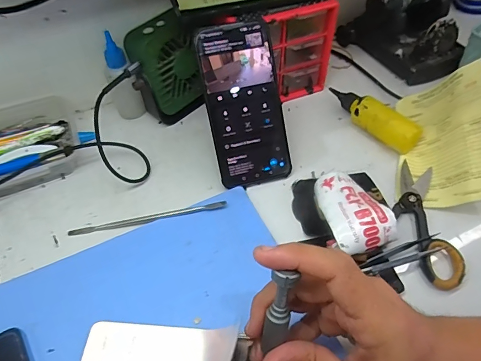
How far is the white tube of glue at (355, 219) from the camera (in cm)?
36.4
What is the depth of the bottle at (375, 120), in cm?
44.8
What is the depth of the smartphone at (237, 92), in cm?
39.3
